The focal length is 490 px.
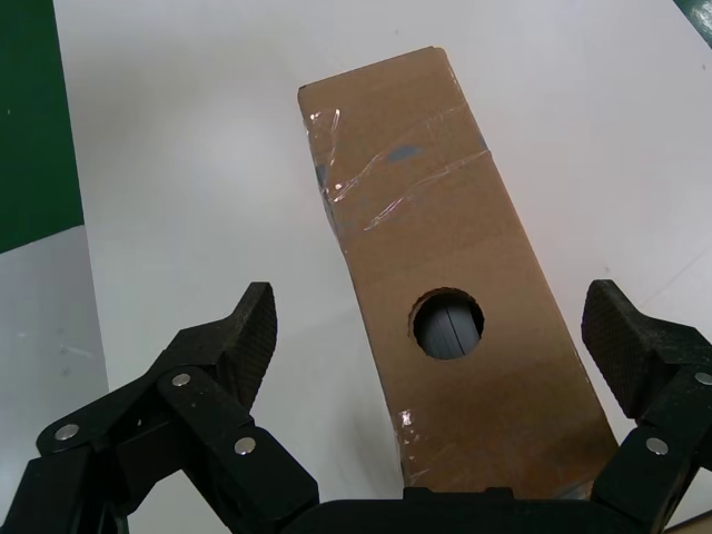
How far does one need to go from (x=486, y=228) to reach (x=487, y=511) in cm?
9.0

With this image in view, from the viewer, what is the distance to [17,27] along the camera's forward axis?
1.509 meters

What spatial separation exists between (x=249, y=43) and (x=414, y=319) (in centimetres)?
43.8

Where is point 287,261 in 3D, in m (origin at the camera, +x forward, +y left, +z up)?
(0.411, 0.056, 0.004)

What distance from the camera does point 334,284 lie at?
0.399m

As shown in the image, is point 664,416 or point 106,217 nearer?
point 664,416

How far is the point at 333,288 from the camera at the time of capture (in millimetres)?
397

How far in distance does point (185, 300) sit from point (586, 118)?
0.383 m

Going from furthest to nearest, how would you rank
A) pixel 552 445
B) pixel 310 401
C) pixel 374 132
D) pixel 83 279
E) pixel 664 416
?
pixel 83 279 → pixel 310 401 → pixel 374 132 → pixel 552 445 → pixel 664 416

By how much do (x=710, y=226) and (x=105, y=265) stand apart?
20.04 inches

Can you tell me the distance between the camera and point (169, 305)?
0.412 m

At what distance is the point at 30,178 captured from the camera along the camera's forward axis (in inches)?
52.48

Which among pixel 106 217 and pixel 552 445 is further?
pixel 106 217

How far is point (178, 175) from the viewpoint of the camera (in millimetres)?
453

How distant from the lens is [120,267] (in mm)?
430

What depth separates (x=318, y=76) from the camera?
1.525ft

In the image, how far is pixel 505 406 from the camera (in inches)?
4.89

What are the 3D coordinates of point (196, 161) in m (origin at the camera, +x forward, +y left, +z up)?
(0.454, 0.143, 0.095)

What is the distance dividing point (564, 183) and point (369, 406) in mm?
249

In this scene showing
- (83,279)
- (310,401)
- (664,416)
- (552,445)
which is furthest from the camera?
(83,279)

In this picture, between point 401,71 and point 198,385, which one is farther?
point 401,71

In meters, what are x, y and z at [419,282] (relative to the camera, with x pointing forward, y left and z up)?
(0.138, -0.019, -0.004)

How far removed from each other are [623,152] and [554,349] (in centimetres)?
35.4
